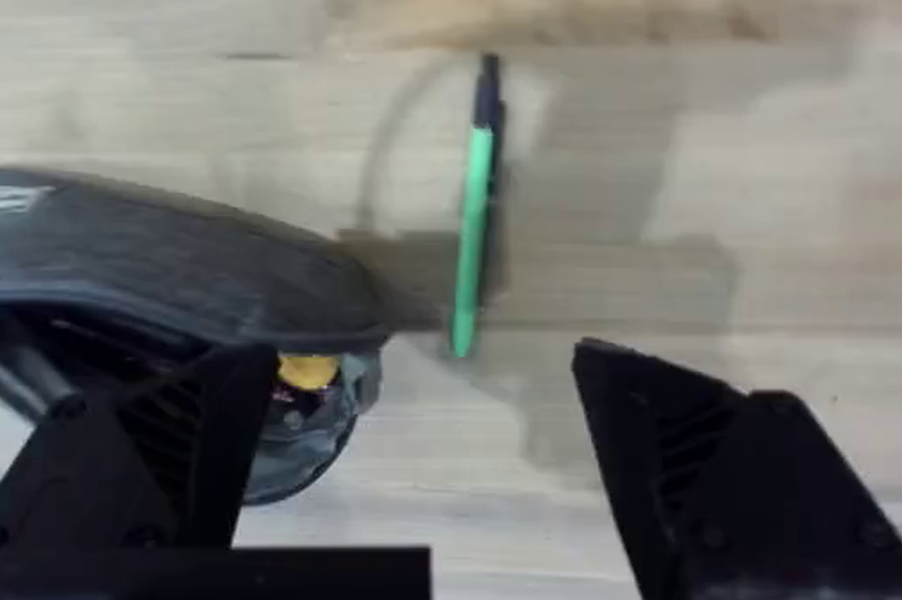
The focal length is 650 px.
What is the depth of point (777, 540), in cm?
13.0
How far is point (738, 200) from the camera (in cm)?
30.4
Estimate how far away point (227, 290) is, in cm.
25.7
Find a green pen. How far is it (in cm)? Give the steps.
Position in the image: (486, 115)
Edge pixels: (460, 356), (493, 56)
Size in pixels = sqrt((493 - 460)**2 + (356 - 56)**2) = 302 px
True size ~ 14.3 cm
Depth = focal length * true size / size in pixels = 650 * 14.3 / 302 = 30.8 cm
